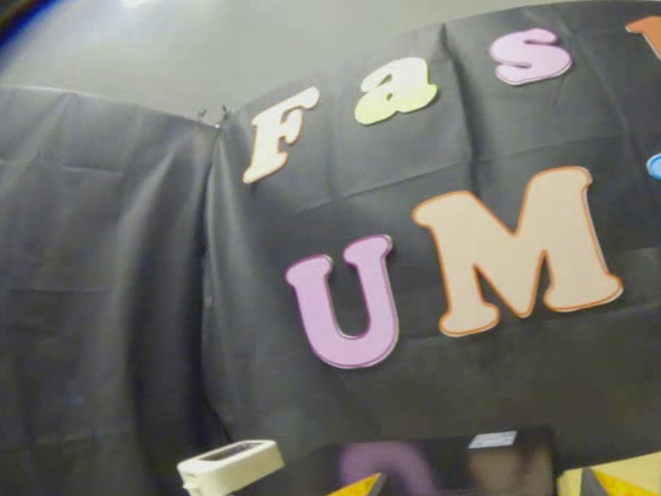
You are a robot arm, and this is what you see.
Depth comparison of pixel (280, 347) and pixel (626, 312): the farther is pixel (280, 347).
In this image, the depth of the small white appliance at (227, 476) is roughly 55.6 cm.
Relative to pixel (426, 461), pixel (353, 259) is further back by 53.4 cm.
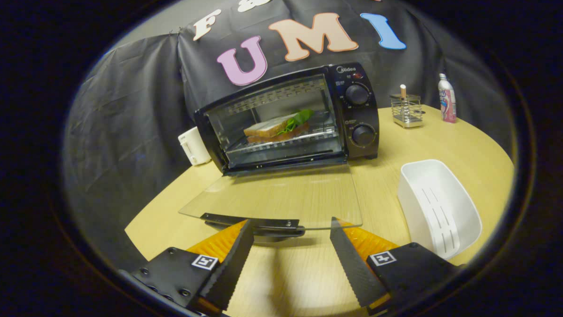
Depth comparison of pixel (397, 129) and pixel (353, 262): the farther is pixel (397, 129).
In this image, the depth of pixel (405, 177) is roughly 12.7 cm.
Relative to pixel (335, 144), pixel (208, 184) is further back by 13.0 cm.
